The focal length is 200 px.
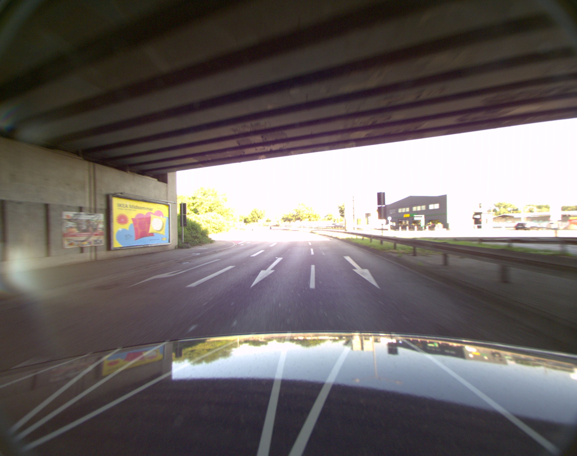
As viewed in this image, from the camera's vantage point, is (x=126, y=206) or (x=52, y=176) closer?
(x=52, y=176)

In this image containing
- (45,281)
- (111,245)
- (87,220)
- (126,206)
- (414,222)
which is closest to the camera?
(45,281)

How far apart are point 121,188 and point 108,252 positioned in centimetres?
329

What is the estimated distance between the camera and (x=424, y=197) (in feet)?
150

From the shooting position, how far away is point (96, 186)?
9.36 m

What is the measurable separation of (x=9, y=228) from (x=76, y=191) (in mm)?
2432

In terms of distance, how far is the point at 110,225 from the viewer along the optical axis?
383 inches

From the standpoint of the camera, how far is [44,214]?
24.9 ft

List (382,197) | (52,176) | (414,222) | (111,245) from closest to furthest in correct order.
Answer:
(52,176) < (111,245) < (382,197) < (414,222)

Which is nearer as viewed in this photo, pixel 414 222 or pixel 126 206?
pixel 126 206

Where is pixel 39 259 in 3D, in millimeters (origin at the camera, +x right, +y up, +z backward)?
(-9182, -1067, -7440)

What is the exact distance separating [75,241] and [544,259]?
18644 millimetres

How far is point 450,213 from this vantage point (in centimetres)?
4065

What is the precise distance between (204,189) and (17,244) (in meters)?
58.3

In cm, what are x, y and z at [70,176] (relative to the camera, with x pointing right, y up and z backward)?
(-907, 222, -836)

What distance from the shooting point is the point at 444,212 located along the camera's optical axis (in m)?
41.5

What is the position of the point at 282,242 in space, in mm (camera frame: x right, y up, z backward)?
(-737, -1333, -21725)

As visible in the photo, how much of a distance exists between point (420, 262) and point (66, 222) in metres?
14.1

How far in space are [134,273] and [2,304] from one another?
316 cm

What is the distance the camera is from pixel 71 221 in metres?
8.38

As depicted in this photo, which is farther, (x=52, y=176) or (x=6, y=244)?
(x=52, y=176)

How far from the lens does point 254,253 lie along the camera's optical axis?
1341 centimetres

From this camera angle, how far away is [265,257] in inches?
456
